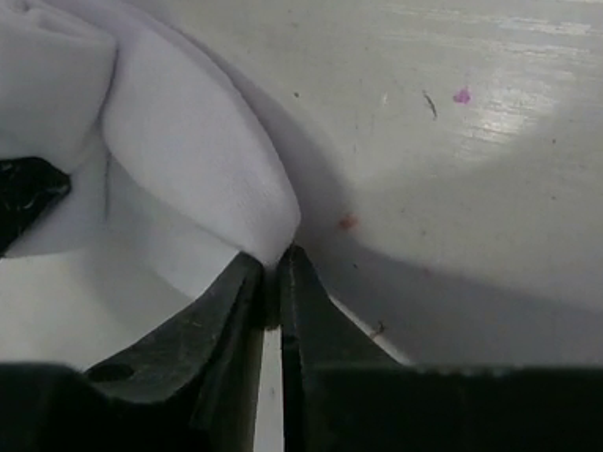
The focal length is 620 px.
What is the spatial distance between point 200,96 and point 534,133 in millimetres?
80

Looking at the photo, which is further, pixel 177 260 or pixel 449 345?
pixel 177 260

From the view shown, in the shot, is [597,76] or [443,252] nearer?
[597,76]

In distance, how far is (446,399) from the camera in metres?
0.03

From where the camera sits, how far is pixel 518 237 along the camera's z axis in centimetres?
11.2

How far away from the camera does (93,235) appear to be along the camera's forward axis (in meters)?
0.21

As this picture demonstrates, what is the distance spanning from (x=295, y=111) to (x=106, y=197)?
9.2cm

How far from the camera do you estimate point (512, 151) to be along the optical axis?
107 mm

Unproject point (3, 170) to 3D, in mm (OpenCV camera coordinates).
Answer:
(-85, -16, 174)

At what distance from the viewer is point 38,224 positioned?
0.628 ft

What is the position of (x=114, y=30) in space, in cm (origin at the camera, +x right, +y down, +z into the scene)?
(-5.0, -5.2, 16.0)

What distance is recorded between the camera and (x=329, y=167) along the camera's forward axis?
5.41 inches

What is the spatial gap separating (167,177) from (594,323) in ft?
0.34

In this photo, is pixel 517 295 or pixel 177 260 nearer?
pixel 517 295

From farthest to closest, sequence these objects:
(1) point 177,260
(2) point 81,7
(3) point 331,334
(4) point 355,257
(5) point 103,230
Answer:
(5) point 103,230 > (1) point 177,260 > (2) point 81,7 > (4) point 355,257 > (3) point 331,334

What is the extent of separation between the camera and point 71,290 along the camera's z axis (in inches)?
10.26

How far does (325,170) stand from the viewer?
0.455ft

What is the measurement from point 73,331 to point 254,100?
17.5 cm

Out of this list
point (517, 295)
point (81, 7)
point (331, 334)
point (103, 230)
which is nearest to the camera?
point (331, 334)

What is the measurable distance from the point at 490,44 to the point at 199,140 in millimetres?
76

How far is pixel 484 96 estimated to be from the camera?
0.11 metres

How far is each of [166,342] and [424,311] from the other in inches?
2.51

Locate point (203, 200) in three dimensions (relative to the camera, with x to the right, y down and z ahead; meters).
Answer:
(-0.024, -0.006, 0.153)
